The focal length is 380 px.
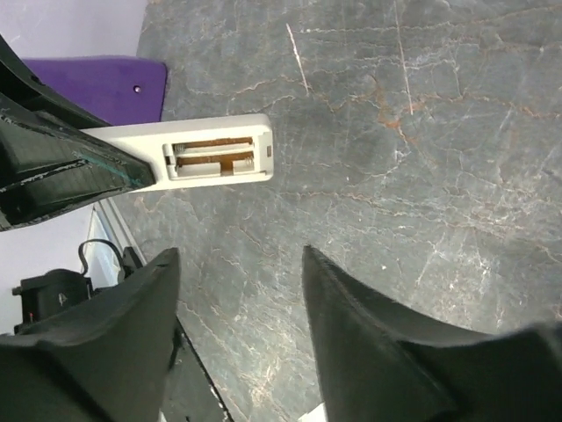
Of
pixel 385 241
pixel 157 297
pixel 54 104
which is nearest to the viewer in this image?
pixel 157 297

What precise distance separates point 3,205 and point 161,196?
0.989ft

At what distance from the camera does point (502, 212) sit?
0.634ft

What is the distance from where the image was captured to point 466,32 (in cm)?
20.7

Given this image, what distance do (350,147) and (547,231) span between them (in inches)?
4.72

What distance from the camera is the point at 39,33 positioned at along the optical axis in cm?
52.5

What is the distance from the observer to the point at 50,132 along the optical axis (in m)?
0.180

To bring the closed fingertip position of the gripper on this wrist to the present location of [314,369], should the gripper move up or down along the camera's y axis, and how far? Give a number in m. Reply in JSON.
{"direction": "down", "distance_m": 0.098}

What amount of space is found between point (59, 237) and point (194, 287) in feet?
1.495

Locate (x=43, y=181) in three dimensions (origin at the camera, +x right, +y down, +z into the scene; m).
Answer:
(-0.130, -0.016, 0.195)

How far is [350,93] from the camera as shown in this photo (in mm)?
262

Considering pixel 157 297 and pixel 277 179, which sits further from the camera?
pixel 277 179

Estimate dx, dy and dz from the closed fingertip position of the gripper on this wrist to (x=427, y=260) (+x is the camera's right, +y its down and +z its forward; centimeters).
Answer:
(9.7, 1.0, 7.2)

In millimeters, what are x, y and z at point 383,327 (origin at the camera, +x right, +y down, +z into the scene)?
(19, 22, 74)

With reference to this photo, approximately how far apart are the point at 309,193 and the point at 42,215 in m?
0.178

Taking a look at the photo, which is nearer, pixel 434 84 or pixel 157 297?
pixel 157 297

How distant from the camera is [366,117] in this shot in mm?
252

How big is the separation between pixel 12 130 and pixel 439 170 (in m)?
0.223

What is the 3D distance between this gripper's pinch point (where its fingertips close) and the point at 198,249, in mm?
271

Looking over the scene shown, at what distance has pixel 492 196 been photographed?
0.197 metres

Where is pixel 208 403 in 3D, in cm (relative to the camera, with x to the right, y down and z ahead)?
(-7.5, 19.7, 38.3)

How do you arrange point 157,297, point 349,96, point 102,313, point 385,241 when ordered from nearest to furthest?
point 102,313 < point 157,297 < point 385,241 < point 349,96

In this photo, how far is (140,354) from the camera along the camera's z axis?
3.54 inches

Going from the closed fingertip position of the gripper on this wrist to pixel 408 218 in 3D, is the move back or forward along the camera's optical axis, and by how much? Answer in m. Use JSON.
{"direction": "forward", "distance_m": 0.080}

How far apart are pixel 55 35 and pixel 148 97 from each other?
217mm

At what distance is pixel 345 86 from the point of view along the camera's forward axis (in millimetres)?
265
